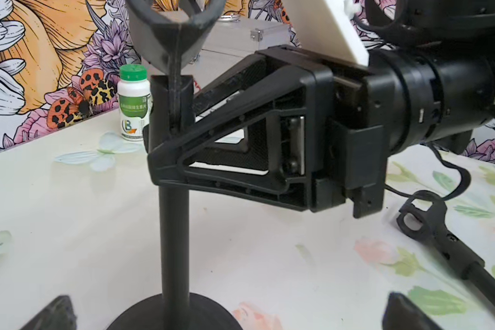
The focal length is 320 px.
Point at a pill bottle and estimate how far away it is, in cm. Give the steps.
Position in the image: (133, 91)
Edges: (134, 64), (134, 141)
Apparent span = 141 - 64 = 77 px
True span ~ 11.2 cm
Depth = focal length * true span / apparent span = 320 * 11.2 / 77 = 46.5 cm
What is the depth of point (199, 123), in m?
0.15
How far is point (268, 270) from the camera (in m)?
0.30
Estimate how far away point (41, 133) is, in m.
0.55
